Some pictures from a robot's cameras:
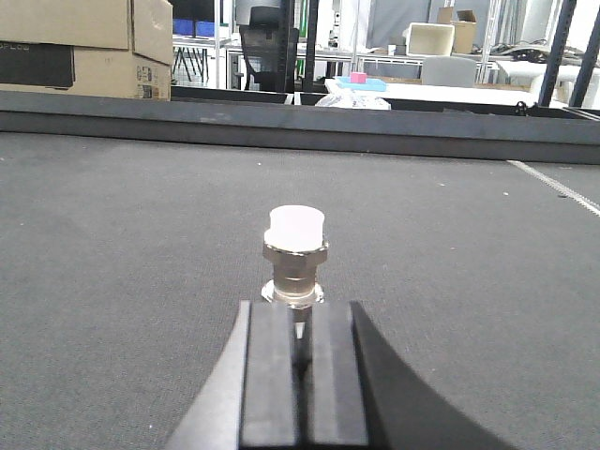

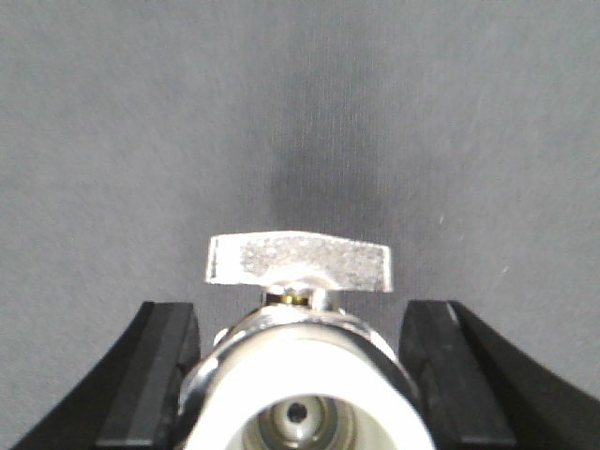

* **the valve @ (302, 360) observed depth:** 9 cm.
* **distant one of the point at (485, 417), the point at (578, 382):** The point at (578, 382).
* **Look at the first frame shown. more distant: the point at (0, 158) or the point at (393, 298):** The point at (0, 158).
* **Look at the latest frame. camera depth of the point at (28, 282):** 30 cm.
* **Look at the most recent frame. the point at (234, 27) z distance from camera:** 33 cm.
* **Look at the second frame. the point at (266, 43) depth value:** 32 cm.
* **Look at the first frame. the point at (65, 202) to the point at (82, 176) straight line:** 10 cm.
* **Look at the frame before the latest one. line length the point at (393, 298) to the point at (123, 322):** 23 cm.
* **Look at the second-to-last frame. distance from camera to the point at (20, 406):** 29 cm.
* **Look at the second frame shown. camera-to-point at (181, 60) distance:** 32 cm.
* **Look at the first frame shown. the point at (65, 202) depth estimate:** 61 cm.
